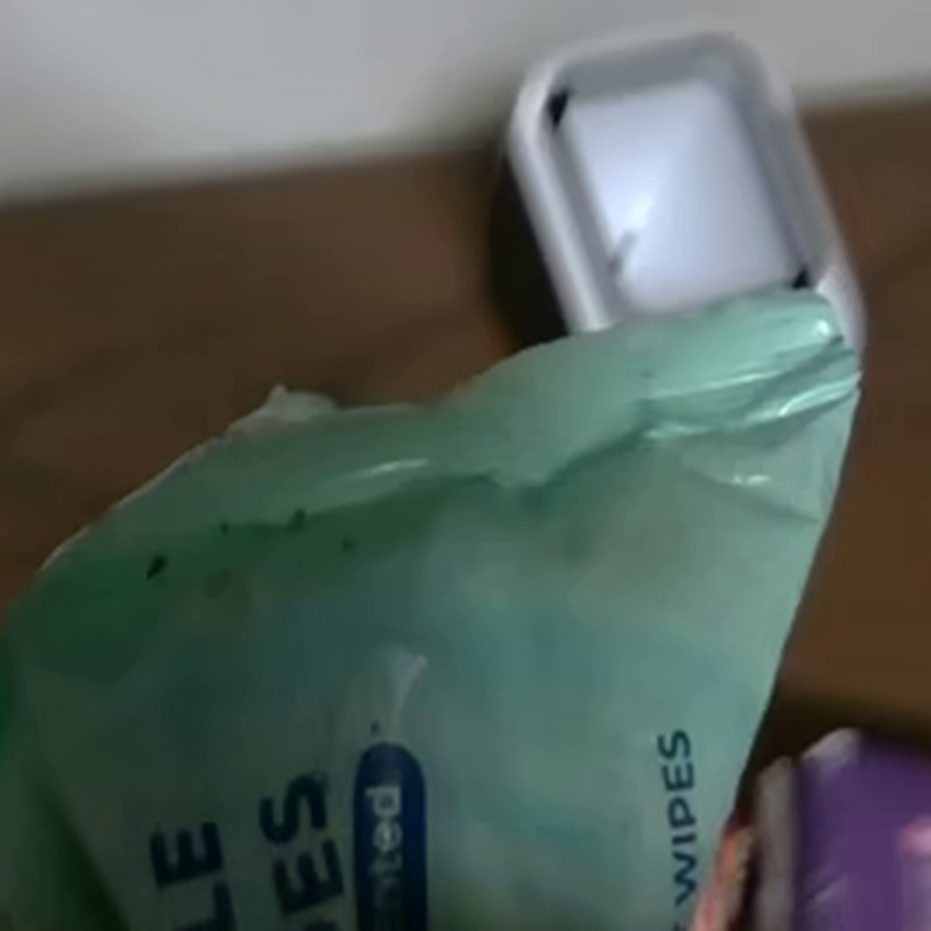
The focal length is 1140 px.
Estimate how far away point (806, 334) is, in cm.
10.9
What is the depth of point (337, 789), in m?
0.07
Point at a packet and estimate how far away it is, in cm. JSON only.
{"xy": [341, 764], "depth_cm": 7.5}
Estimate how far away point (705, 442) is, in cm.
10.0
